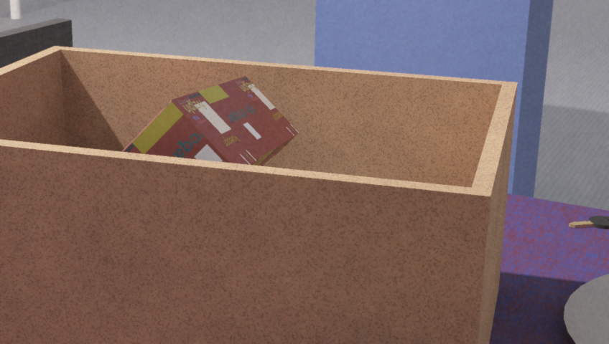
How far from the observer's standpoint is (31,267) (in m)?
0.61

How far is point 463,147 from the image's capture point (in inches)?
30.91

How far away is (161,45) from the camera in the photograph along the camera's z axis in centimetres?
468.1

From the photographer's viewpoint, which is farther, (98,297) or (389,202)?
(98,297)

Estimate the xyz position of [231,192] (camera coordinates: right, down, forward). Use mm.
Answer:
(-40, 11, 567)

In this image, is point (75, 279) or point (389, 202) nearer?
point (389, 202)

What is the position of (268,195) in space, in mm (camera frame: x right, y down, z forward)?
(-20, 13, 562)

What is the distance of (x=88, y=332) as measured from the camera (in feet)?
2.03

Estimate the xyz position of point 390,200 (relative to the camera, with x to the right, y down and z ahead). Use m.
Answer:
(0.046, 0.015, 0.546)

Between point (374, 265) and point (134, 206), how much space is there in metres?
0.14

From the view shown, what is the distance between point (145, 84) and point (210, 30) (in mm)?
4267

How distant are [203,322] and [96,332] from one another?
0.07 metres

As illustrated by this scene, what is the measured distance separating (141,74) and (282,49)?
3.86 meters

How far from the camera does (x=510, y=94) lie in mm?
736

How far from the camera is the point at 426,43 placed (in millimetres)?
2334

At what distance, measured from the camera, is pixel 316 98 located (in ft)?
2.63

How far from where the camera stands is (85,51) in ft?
2.75

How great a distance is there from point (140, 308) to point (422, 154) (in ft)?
0.93

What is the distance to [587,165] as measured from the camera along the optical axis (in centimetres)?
314.7

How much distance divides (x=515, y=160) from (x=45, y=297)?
1820 mm
